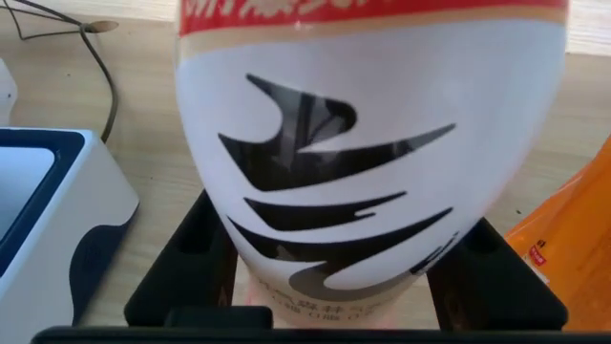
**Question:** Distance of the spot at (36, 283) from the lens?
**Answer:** 13.4 cm

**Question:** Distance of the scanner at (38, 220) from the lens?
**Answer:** 13.8 cm

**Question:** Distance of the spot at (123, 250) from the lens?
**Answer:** 20.3 cm

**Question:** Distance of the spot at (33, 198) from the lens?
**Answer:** 14.5 cm

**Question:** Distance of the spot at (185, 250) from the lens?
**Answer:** 8.2 cm

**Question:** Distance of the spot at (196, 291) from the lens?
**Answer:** 7.0 cm

